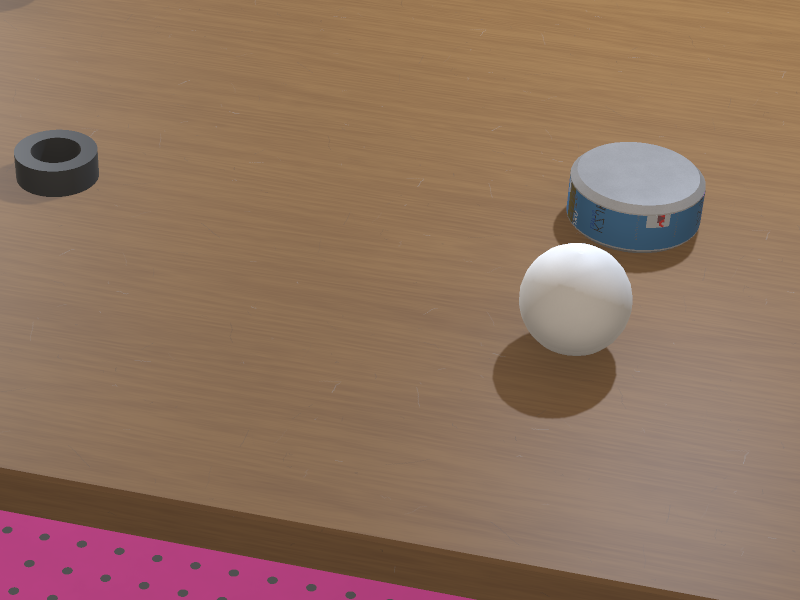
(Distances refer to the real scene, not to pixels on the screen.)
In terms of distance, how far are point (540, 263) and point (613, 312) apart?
49 millimetres

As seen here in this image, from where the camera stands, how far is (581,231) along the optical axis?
1.119 m

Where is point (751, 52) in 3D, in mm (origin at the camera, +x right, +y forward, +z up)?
(264, 1342, 186)

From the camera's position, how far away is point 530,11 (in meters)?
1.384

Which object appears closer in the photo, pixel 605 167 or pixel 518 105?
pixel 605 167

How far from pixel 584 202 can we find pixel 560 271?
13.3cm

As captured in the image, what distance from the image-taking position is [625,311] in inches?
39.13

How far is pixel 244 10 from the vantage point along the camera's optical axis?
53.71 inches

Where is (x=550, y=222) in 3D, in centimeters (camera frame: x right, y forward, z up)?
(9.6, 113.6, 4.9)

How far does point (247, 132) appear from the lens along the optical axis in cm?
121.3

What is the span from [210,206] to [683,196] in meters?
0.296

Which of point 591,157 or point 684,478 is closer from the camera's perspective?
point 684,478

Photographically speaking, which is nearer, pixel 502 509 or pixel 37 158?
pixel 502 509

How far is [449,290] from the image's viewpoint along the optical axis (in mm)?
1069

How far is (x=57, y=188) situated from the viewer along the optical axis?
113.3 centimetres

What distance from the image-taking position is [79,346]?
3.310 ft

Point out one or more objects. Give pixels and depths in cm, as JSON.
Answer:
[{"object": "ball", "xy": [575, 299], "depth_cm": 97.9}]

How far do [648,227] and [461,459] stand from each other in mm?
233
